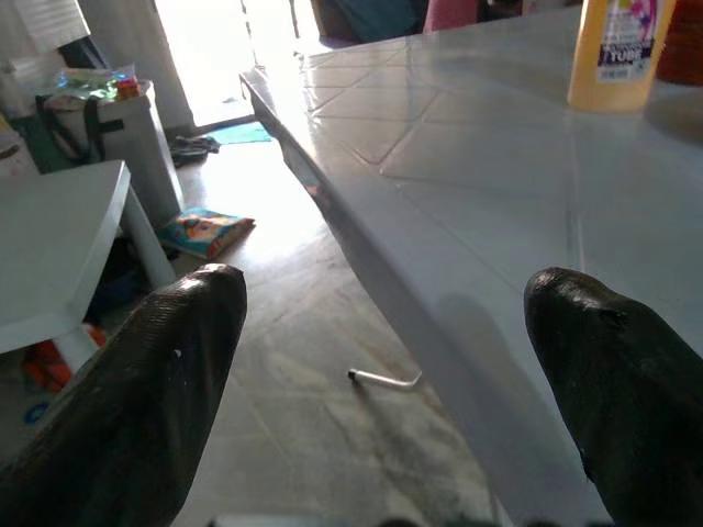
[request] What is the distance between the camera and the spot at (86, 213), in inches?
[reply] ~36.2 inches
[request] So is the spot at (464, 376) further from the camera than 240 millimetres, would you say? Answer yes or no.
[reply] No
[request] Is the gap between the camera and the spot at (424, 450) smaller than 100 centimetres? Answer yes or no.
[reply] Yes
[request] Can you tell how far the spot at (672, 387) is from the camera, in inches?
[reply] ~2.3 inches
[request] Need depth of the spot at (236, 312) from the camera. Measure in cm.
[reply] ~9.6 centimetres
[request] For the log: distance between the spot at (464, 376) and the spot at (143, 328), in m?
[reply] ~0.101 metres
